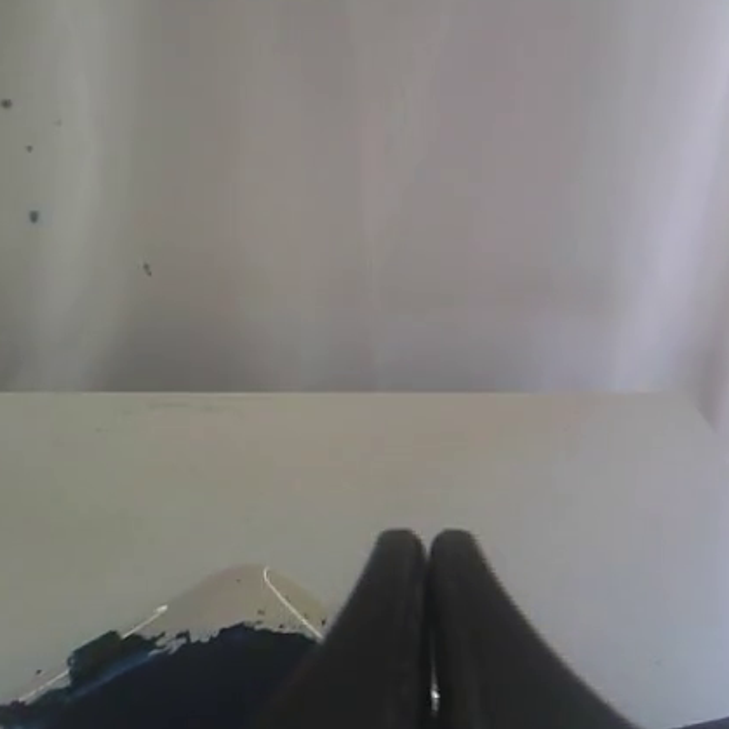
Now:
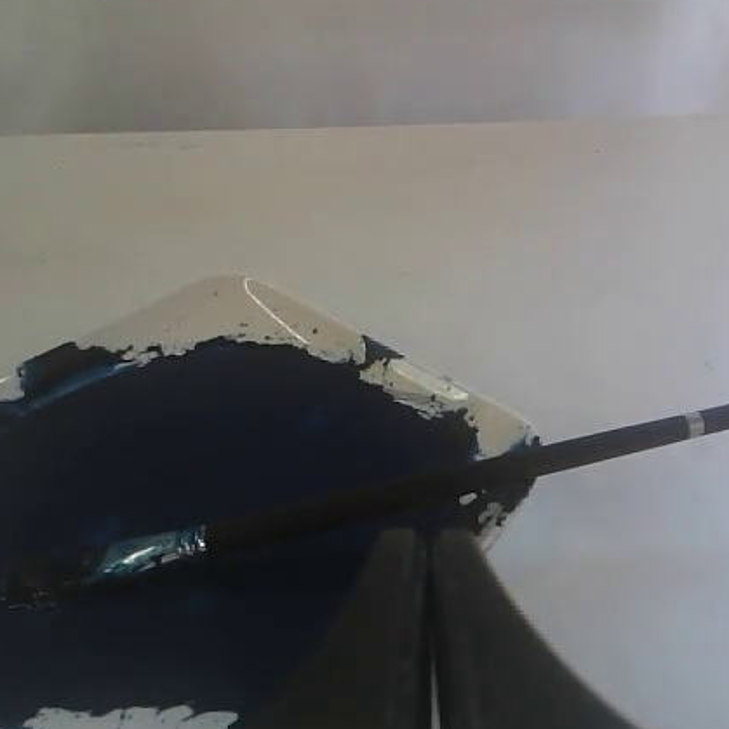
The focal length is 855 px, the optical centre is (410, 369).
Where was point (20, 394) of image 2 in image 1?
[68, 682]
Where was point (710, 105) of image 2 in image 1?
[663, 375]
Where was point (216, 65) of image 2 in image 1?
[235, 333]
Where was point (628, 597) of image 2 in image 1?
out of view
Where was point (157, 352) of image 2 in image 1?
[185, 638]
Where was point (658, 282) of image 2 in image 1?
[617, 571]
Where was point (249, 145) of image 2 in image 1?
[263, 411]
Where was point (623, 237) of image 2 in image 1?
[587, 521]
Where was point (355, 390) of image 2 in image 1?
hidden
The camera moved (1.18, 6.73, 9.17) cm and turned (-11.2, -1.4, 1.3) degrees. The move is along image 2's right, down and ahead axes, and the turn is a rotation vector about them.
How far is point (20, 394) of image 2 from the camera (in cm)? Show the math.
Match in image 1: (68, 682)
Lens distortion: small
Without the rotation = (68, 682) rotated by (11.2, 1.4, -1.3) degrees = (113, 508)
Shift in y = 508 - 394 = 114 px
Pixels from centre = 508 - 369 = 139 px
Depth = (focal length * move down - pixels from centre * move ahead) / shift = (855 * 6.73 - 139 * 9.17) / 114 = (5754.15 - 1274.63) / 114 = 4479.52 / 114 = 39.3 cm
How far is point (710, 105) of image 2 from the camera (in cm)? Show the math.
Match in image 1: (663, 375)
Lens distortion: small
Without the rotation = (663, 375) rotated by (11.2, 1.4, -1.3) degrees = (689, 199)
Shift in y = 199 - 105 = 94 px
Pixels from centre = 199 - 369 = -170 px
Depth = (focal length * move down - pixels from centre * move ahead) / shift = (855 * 6.73 - (-170) * 9.17) / 94 = (5754.15 - (-1558.9)) / 94 = 7313.05 / 94 = 77.8 cm
